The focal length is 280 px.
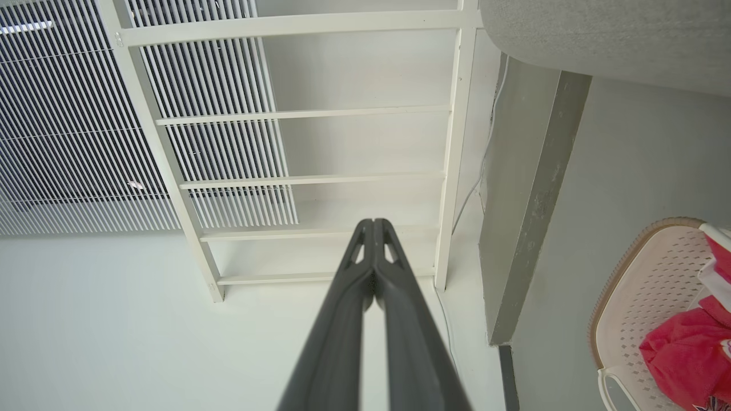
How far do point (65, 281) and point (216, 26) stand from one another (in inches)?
46.04

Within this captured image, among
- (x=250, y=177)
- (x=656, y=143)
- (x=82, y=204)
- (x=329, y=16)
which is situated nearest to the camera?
(x=656, y=143)

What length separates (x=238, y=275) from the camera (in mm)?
1029

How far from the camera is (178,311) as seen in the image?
100.3 cm

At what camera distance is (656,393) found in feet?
1.188

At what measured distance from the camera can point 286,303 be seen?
1010 mm

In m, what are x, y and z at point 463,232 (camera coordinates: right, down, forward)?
(0.374, 0.114, 1.077)

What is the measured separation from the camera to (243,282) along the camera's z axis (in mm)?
1001

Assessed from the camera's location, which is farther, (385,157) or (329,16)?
(385,157)

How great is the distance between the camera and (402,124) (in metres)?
0.990

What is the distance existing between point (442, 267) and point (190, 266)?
3.107 feet

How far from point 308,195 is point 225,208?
30.2 centimetres

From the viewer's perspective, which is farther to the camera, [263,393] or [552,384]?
[263,393]

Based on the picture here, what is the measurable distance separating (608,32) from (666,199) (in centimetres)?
41.4

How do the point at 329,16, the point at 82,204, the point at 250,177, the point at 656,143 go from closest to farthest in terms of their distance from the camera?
the point at 656,143
the point at 329,16
the point at 250,177
the point at 82,204

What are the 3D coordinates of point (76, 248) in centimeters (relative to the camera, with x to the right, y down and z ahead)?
(-117.9, 18.3, 107.6)

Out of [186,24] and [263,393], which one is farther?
[263,393]

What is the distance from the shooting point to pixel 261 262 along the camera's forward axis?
1.046 m

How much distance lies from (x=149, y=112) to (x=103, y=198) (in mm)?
577

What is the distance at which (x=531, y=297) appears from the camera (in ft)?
2.720

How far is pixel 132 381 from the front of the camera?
36.67 inches

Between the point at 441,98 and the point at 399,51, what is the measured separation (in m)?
0.208

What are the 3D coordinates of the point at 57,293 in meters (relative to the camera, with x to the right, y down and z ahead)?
(-1.214, 0.356, 1.021)
